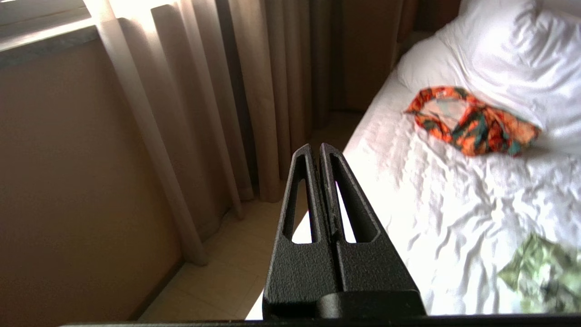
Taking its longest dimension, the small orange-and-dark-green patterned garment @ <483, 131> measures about 17.5 in.
